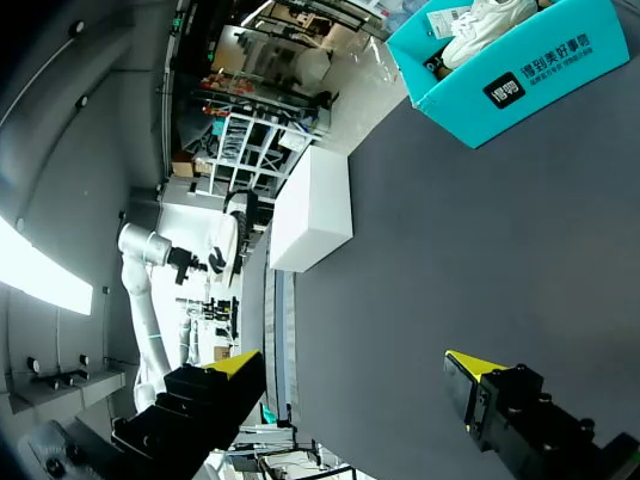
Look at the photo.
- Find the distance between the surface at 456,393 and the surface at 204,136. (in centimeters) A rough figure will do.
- Just about 405 cm.
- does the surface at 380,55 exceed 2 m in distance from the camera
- yes
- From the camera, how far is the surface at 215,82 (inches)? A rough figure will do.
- Estimated at 106 in.
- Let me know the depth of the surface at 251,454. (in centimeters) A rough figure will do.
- 159 cm, roughly.
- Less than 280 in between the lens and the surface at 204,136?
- yes
